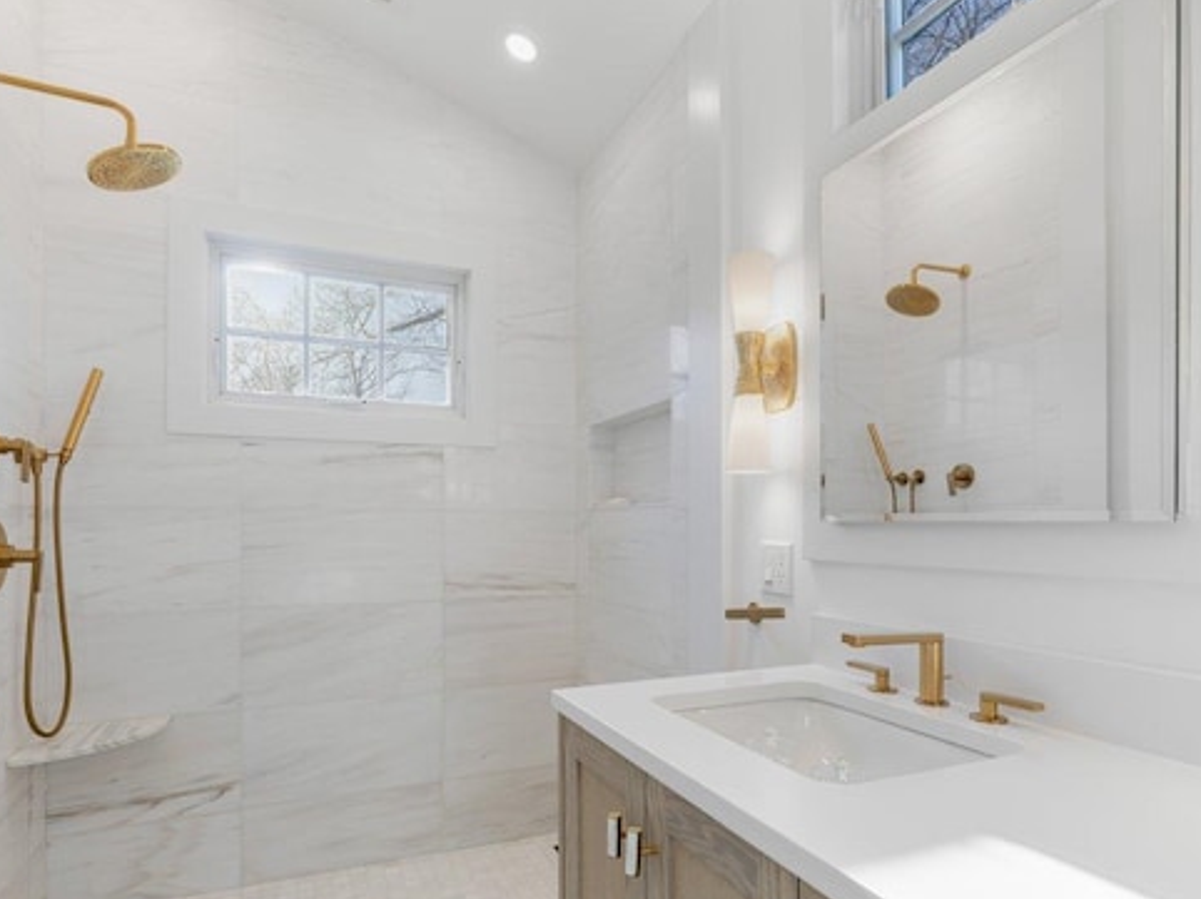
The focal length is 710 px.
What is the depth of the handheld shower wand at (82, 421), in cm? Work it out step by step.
Endpoints: (98, 367), (62, 464)
Real span ≈ 27.6 cm
Span in the image = √((98 − 62)² + (464 − 367)²) = 103 px
Depth = focal length × real span / span in the image = 710 × 27.6 / 103 = 190.3 cm
